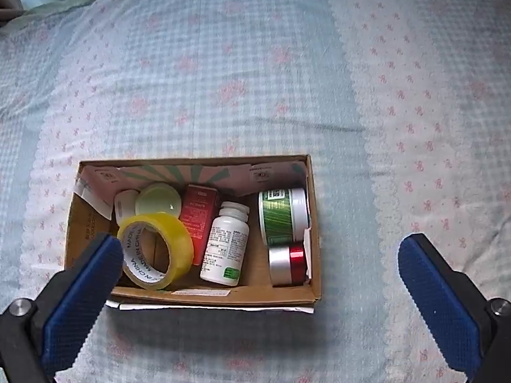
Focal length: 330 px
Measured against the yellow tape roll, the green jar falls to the right in the image.
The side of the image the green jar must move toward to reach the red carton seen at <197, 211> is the left.
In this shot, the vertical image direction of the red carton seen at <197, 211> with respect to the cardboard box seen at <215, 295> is up.
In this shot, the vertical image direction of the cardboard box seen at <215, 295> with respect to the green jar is down.
